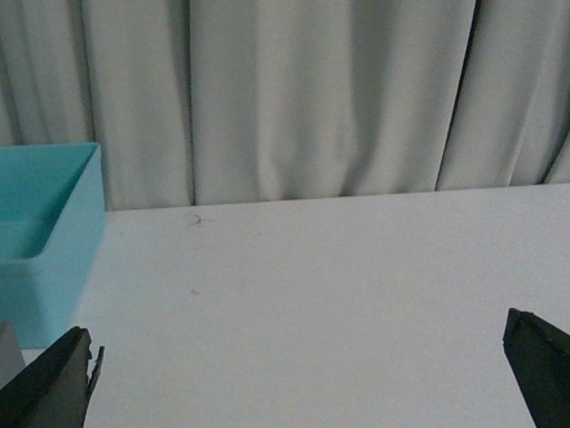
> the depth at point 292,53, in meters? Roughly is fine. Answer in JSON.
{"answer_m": 0.58}
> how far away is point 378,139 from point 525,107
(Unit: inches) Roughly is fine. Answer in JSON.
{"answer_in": 7}
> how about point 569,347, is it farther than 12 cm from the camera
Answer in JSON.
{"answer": false}
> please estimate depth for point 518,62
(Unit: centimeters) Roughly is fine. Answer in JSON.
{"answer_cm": 62}
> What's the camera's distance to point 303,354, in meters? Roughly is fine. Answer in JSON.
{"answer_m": 0.45}
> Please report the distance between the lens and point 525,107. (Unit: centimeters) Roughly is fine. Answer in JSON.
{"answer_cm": 66}
